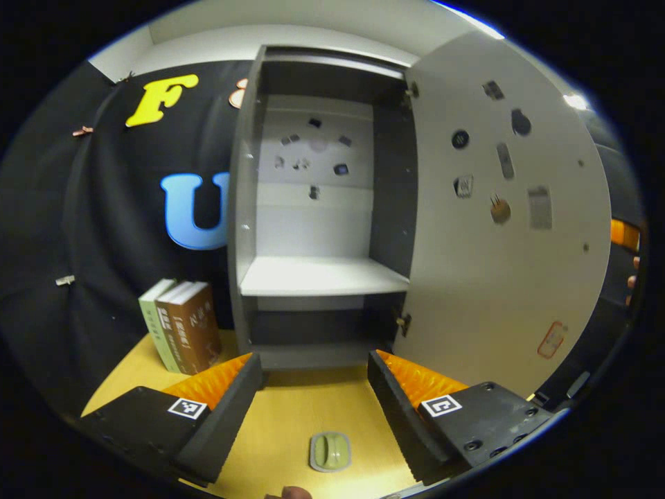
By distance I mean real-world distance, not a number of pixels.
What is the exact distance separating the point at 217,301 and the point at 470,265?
79.2 cm

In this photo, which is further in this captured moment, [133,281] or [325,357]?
[133,281]

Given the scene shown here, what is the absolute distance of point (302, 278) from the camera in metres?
0.440

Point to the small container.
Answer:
(330, 450)

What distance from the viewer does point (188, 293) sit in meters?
0.432

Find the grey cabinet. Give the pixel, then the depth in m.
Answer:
[321, 229], 0.680 m

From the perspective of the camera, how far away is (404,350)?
0.420 meters

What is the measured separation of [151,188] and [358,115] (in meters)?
0.788

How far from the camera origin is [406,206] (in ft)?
1.663

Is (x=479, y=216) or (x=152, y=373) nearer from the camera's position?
(x=479, y=216)

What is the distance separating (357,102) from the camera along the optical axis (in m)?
0.624

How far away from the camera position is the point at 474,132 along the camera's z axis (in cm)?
25.0

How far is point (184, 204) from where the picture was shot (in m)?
0.625

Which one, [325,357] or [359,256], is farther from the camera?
[359,256]

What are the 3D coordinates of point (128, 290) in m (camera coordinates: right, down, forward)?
(-0.778, 0.176, 0.566)

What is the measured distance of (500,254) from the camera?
0.235 m

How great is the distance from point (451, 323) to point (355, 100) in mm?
791

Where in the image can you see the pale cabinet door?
[503,236]

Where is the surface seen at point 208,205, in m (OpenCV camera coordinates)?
(-0.422, -0.175, 0.660)

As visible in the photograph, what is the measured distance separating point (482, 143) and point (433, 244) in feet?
0.734
